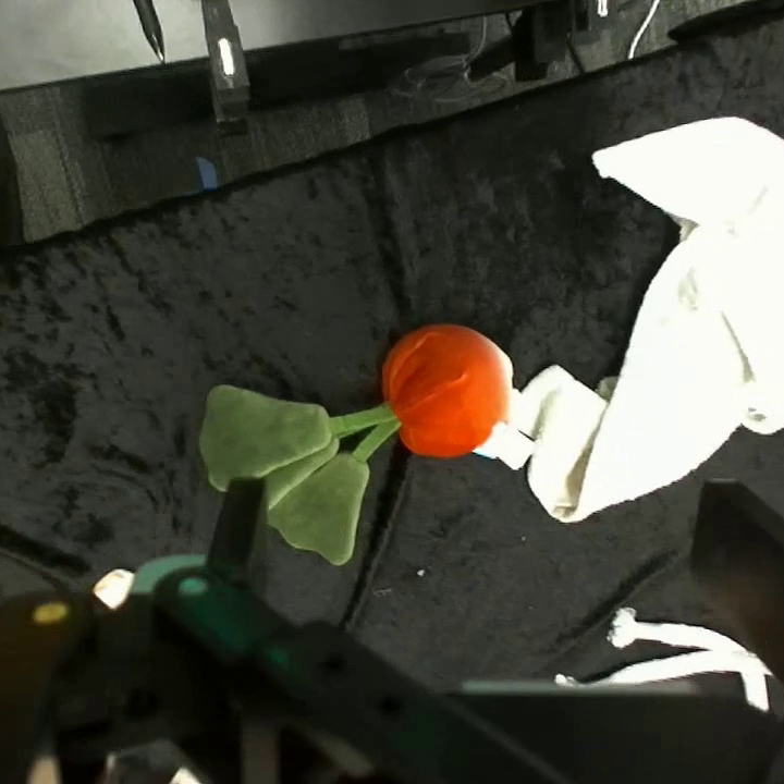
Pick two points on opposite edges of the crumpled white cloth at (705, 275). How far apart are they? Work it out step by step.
True size: about 24.9 cm
Opposite edges: (633, 497), (754, 125)
Size in the image = sqrt((754 - 633)^2 + (497 - 125)^2) = 391 px
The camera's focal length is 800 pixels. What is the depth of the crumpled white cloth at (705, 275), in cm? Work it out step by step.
Depth = focal length * true size / size in the image = 800 * 24.9 / 391 = 50.9 cm
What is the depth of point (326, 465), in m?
0.530
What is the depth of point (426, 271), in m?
0.515
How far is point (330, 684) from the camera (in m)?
0.088
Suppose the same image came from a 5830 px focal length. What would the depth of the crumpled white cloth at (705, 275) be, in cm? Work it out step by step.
Depth = focal length * true size / size in the image = 5830 * 24.9 / 391 = 371.3 cm
